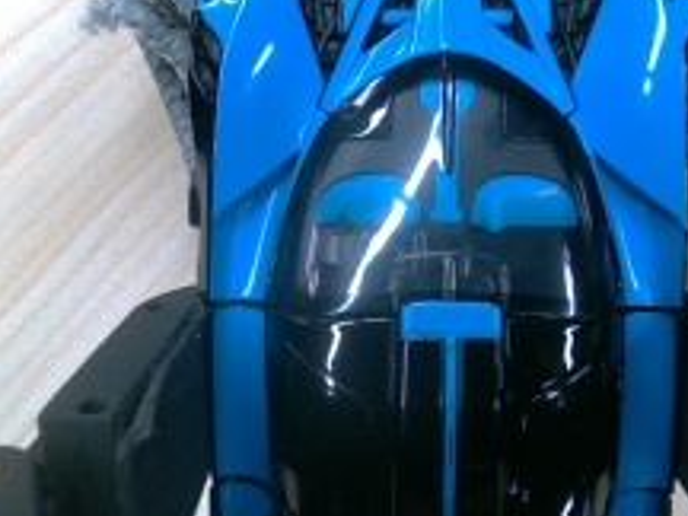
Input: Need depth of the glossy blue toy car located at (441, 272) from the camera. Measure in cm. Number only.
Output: 7.5
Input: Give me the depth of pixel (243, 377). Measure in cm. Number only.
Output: 8.1
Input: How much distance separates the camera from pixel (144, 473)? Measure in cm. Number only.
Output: 6.7
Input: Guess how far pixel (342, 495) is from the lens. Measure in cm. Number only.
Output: 7.4
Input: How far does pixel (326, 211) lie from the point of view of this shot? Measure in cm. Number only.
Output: 7.9
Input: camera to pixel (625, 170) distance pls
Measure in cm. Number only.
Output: 7.9
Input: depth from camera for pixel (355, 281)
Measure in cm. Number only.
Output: 7.7
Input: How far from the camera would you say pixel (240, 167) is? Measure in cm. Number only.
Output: 8.1
